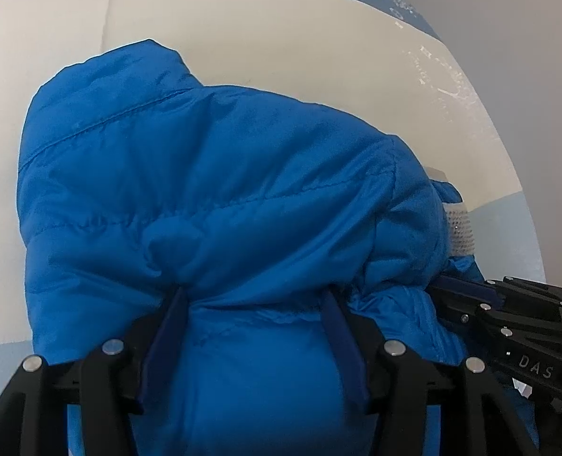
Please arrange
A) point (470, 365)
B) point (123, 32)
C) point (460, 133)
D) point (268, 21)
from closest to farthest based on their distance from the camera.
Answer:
1. point (470, 365)
2. point (123, 32)
3. point (268, 21)
4. point (460, 133)

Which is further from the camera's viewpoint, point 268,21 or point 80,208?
point 268,21

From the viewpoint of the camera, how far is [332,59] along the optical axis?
25.7 centimetres

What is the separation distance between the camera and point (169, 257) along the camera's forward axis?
3.71 inches

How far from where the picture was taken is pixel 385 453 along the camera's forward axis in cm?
4.2

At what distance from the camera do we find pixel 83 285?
0.268 feet

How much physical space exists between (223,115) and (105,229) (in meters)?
0.059

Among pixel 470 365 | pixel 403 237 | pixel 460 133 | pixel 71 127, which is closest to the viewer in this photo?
pixel 470 365

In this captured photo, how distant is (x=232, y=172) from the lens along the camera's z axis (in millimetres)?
96

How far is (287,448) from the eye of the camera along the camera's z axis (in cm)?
7.6

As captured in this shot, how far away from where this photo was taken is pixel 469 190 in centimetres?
30.6

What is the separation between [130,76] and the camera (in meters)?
0.094

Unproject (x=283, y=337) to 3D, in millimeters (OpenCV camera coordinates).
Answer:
(2, 40, 102)

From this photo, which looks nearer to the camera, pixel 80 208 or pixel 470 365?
pixel 470 365

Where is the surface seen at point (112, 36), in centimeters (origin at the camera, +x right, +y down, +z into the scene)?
(-13.1, -15.5, 16.6)

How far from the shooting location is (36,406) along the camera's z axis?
0.040 meters

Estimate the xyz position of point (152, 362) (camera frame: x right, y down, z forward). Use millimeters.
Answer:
(-34, 37, 68)

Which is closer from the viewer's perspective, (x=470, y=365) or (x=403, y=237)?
(x=470, y=365)

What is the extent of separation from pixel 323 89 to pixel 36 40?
0.259 metres

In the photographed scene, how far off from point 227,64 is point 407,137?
189 millimetres

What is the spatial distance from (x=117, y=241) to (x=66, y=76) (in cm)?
8.8

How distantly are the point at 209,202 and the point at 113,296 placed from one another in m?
0.048

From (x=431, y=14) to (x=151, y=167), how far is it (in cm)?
74.3
